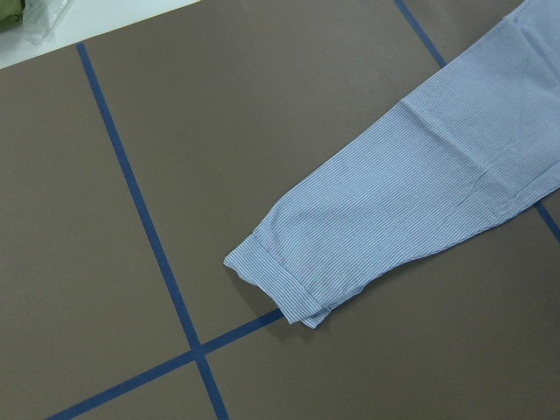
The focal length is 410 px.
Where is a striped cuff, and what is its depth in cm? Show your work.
Pixel: (249, 258)
Opposite edges: (236, 247), (316, 325)
Span in the image = sqrt((316 - 236)^2 + (325 - 247)^2) = 112 px
True span: about 11.1 cm
Depth = focal length * true span / span in the image = 410 * 11.1 / 112 = 40.6 cm
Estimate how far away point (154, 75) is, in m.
0.489
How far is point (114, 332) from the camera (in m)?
0.397
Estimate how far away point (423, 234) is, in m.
0.437
